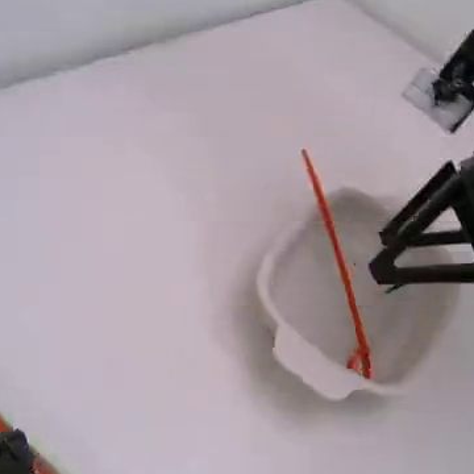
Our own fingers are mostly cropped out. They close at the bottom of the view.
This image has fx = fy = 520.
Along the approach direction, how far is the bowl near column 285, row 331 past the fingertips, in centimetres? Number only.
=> 21.4
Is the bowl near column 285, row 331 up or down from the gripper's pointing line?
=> down
